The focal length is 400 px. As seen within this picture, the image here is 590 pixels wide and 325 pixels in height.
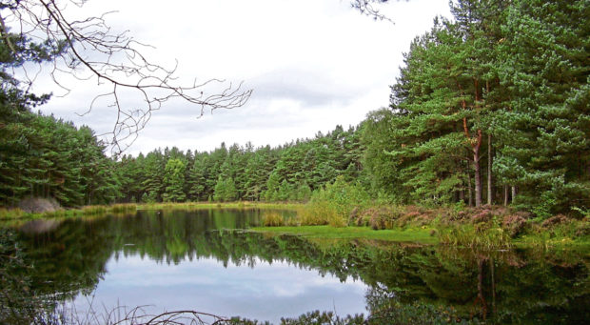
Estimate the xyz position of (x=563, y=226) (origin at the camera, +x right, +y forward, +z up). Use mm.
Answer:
(8268, 12398, -1961)

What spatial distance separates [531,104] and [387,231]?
7503 mm

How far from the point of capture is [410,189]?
77.4 ft

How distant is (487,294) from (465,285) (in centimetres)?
73

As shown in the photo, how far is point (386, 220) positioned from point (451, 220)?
3538 mm

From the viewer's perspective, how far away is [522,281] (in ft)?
27.7

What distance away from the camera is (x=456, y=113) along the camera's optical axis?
56.0 ft

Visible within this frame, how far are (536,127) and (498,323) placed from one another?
999 cm

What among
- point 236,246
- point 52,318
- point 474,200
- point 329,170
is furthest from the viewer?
point 329,170

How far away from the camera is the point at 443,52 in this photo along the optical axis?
57.4 feet

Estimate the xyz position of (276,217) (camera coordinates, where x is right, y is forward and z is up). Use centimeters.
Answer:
(-105, 2272, -311)

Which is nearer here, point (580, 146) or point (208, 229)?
point (580, 146)

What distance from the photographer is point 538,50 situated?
13281mm

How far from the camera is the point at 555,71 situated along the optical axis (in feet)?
41.9

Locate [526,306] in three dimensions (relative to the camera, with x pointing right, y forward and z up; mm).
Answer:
(3916, 6812, -2428)

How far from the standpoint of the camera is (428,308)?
6016 millimetres

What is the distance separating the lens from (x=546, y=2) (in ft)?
42.9

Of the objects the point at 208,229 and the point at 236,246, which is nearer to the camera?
the point at 236,246

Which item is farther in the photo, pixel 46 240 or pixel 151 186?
pixel 151 186

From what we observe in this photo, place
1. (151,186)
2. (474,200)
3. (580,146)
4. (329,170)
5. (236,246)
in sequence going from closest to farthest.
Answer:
(580,146) < (236,246) < (474,200) < (329,170) < (151,186)

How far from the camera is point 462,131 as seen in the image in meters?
19.4

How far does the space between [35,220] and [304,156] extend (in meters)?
37.8

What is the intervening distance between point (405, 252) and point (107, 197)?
45226 millimetres
